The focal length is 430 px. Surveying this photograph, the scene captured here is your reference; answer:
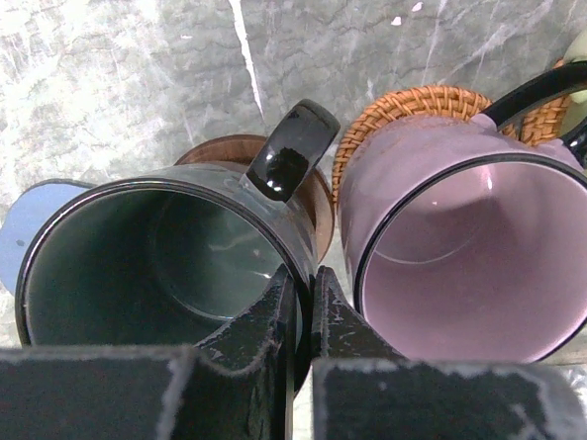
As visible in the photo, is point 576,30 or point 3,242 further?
point 3,242

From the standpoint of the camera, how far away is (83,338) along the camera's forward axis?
0.485ft

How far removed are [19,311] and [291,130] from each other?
0.094 metres

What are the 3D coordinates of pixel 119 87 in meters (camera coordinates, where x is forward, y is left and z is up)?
(0.203, 0.079, 0.061)

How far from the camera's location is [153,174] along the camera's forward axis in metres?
0.127

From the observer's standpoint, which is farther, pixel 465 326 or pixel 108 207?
pixel 465 326

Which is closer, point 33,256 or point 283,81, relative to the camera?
point 33,256

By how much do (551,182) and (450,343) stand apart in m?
0.072

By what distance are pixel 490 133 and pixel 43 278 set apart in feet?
0.495

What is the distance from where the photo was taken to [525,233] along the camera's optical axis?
0.587 ft

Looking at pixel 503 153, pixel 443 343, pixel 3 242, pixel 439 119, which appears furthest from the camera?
pixel 3 242

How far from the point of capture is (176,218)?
182 mm

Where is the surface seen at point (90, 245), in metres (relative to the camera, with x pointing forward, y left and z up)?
(0.148, 0.067, -0.009)

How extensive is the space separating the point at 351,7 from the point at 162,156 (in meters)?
0.113

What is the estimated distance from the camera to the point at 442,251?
221mm

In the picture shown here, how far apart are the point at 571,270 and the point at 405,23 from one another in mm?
127

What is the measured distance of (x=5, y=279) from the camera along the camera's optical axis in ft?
0.791

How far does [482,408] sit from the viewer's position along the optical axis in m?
0.030

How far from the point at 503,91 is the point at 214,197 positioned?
163 millimetres

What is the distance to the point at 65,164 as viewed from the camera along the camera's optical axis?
0.217 metres

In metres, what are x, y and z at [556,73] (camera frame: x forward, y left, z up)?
(0.148, -0.096, 0.054)

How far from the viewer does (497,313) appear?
17.1 cm

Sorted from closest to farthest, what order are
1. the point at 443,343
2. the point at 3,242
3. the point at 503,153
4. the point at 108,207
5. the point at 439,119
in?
1. the point at 503,153
2. the point at 108,207
3. the point at 443,343
4. the point at 439,119
5. the point at 3,242
